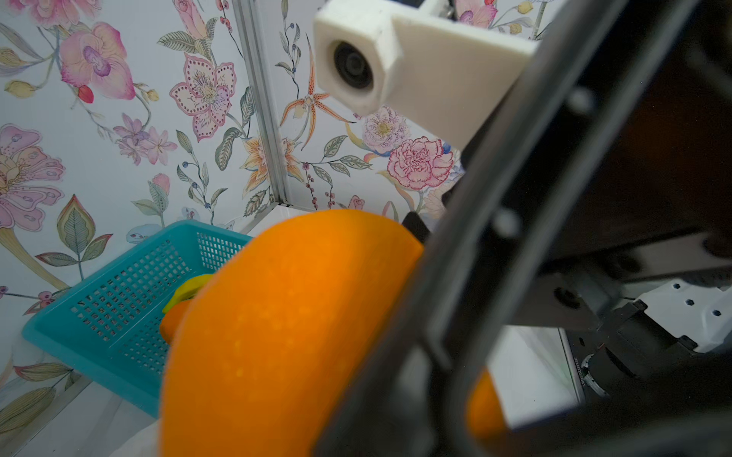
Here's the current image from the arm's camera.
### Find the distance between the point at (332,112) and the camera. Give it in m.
0.642 metres.

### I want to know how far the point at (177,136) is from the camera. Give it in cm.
51.0 centimetres.

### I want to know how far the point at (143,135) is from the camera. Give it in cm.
45.5 centimetres.

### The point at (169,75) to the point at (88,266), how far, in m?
0.337 metres.

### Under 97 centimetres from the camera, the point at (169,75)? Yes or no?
Yes.

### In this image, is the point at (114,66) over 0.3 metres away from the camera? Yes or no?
Yes.

